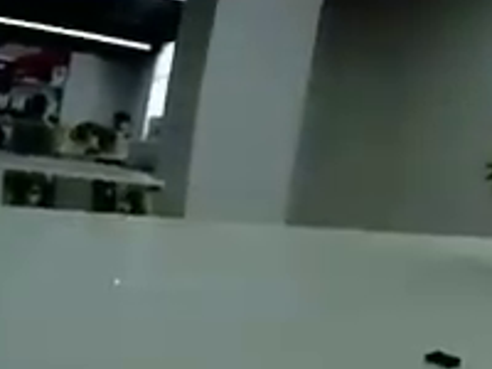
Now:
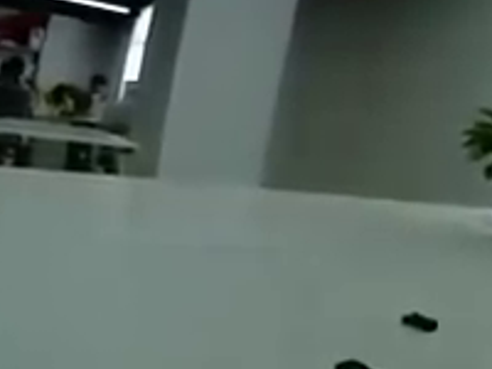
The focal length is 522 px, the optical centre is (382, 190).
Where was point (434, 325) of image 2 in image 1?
[457, 362]
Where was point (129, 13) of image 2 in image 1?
[150, 50]
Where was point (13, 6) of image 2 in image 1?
[35, 43]
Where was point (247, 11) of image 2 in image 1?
[267, 47]
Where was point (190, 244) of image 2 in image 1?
[216, 285]
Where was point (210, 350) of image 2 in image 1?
out of view
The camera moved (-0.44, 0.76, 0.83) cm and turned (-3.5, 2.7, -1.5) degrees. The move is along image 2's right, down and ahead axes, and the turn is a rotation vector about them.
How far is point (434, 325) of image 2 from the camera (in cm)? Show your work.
Match in image 1: (457, 362)
Lens distortion: too large to triangulate
Estimated depth ~ 43.9 cm
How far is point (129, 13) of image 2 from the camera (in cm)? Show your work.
Match in image 1: (150, 50)
Lens distortion: too large to triangulate
Estimated depth ~ 501.3 cm
